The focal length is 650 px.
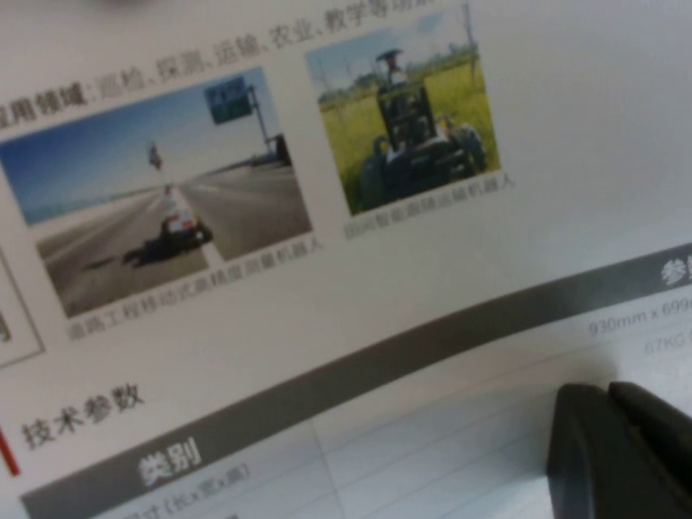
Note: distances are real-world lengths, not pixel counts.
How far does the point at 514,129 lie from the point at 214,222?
0.182 ft

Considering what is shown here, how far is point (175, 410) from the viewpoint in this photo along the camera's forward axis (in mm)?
99

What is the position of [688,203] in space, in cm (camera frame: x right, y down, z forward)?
(6.6, -1.2, 12.6)

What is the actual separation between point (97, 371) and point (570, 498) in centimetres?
7.4

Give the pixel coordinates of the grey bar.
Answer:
[357, 361]

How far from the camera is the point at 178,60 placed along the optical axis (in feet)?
0.315

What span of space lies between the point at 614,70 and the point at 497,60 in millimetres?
23

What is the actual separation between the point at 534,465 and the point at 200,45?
0.326 ft

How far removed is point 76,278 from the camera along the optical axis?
0.096 metres

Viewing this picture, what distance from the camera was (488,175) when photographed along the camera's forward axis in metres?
0.117

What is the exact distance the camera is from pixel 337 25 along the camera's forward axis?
101 mm

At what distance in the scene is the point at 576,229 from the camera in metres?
0.124

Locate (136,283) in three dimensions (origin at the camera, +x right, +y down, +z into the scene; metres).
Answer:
(-0.030, 0.002, 0.097)

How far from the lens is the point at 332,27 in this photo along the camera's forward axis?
0.100 m

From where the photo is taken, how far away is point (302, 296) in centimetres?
10.9
